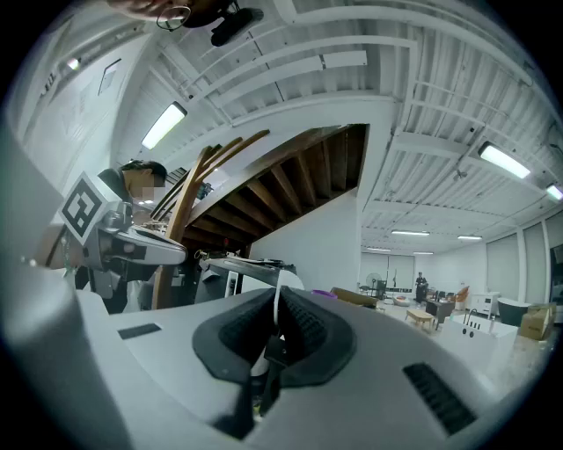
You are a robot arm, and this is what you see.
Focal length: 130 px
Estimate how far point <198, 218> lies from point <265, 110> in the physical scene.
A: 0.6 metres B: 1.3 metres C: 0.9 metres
B
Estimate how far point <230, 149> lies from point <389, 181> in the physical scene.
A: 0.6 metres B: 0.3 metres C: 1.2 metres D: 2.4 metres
D
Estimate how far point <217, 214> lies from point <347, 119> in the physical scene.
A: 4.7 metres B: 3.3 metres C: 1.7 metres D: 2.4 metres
C
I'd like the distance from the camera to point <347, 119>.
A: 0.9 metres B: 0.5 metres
A
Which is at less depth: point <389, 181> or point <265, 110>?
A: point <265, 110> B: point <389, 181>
A
